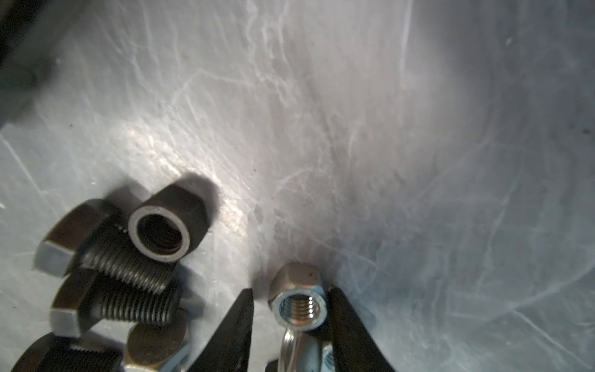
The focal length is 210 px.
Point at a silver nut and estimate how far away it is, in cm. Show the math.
Position in the image: (296, 292)
Edge pixels: (268, 300), (325, 294)
Size in the image = sqrt((325 - 268)**2 + (300 - 294)**2) = 57 px
True size ~ 2.3 cm
Distance from the camera = focal length * true size / size in the image = 210 * 2.3 / 57 = 8.5 cm
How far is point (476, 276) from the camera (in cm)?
9.1
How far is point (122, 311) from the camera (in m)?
0.08
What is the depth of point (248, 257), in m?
0.09
